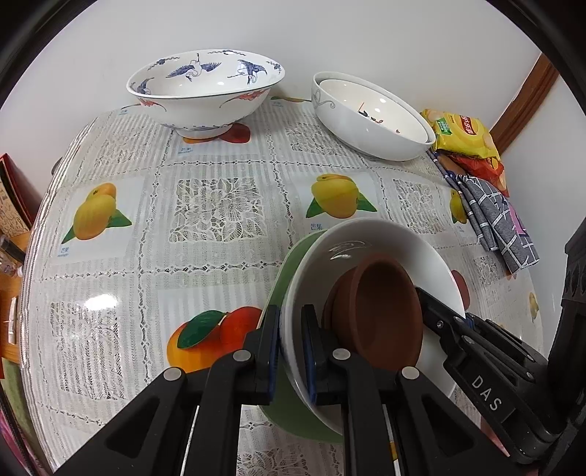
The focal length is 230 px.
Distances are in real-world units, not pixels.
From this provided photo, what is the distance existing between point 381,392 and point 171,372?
0.07 m

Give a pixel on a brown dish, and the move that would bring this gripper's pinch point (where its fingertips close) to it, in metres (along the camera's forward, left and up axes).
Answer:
(385, 311), offset (-0.007, -0.057, 0.001)

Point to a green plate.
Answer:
(289, 278)

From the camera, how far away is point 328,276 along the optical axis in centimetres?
12.6

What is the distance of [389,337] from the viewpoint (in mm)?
116

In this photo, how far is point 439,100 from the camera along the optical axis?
33.2cm

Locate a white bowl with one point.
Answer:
(388,249)

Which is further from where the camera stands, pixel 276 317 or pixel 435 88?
pixel 435 88

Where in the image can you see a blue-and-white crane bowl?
[205, 92]

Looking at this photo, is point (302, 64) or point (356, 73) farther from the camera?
point (356, 73)

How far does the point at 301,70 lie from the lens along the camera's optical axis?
0.28m

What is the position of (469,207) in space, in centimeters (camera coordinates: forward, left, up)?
(28.7, -30.6, 8.0)

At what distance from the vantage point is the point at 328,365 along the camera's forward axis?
7.5 centimetres

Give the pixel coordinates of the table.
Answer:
(220,205)

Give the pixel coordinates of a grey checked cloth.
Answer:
(494,216)

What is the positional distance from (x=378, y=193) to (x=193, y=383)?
252 millimetres

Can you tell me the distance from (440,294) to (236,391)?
5.38 inches

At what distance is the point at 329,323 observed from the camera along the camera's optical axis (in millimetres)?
103

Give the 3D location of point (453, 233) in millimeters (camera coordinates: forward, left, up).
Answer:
(259, -234, 31)

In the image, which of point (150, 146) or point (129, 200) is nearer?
point (129, 200)

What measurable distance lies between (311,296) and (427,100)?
511 mm

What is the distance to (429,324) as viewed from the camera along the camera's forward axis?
0.12 m

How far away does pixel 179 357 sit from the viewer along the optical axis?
0.431 feet
